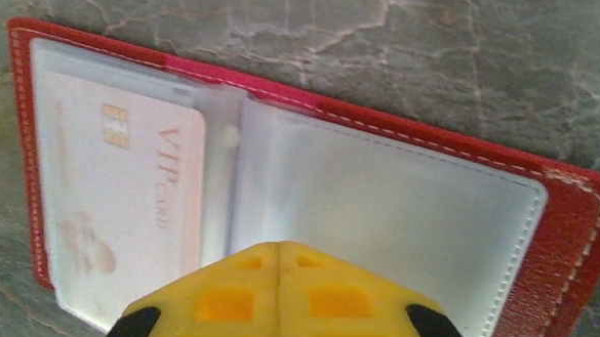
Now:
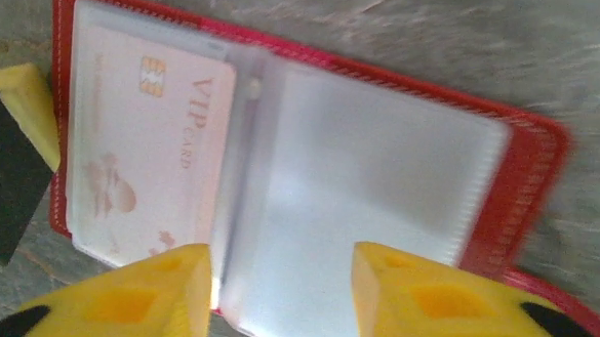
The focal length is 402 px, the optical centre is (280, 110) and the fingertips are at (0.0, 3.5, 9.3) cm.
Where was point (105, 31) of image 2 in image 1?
[61, 74]
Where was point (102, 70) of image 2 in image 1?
[63, 118]
